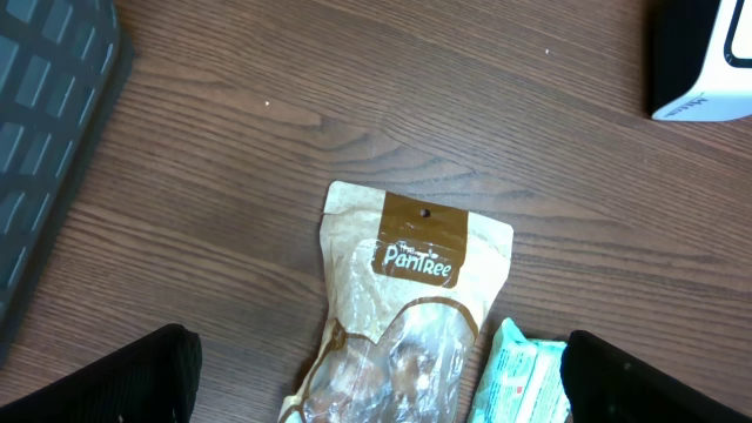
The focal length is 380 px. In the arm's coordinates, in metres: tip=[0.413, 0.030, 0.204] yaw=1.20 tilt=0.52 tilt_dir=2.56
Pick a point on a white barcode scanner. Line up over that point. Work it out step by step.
White barcode scanner: at (700, 27)
Where the gripper would land: (346, 271)
Error right in the picture ≈ 0.257 m
Error up in the picture ≈ 0.181 m
Picture right, in the arm's axes = (cos(yaw), sin(yaw)) = (cos(1.20), sin(1.20)) = (0.362, 0.932)
Picture up, in the arm's axes = (-sin(yaw), cos(yaw)) = (-0.932, 0.362)
Move = error right · picture right + error up · picture up = 0.257 · (0.362, 0.932) + 0.181 · (-0.932, 0.362) = (-0.076, 0.305) m
Goal = tip + move = (0.413, 0.030) + (-0.076, 0.305) = (0.337, 0.335) m
Distance to move = √((-0.076)² + 0.305²) = 0.314 m
Lined up before the move (within 0.02 m)? 0.314 ≥ 0.02, so no
